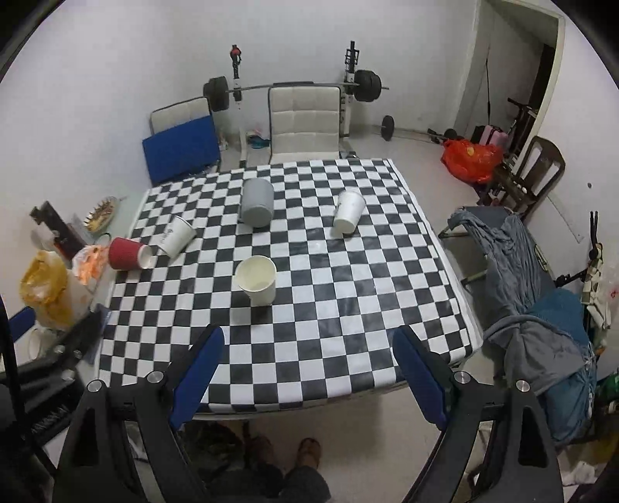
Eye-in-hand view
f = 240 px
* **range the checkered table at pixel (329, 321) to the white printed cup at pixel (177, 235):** 16.0in
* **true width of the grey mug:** 3.2in
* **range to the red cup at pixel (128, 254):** 18.4in
